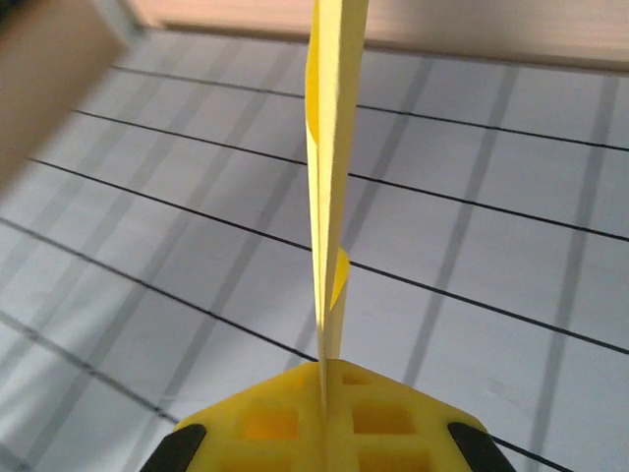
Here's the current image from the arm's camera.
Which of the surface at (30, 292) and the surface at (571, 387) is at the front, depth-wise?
surface at (571, 387)
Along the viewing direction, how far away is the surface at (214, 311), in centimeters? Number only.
39.6
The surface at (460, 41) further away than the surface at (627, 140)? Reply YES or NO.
YES.
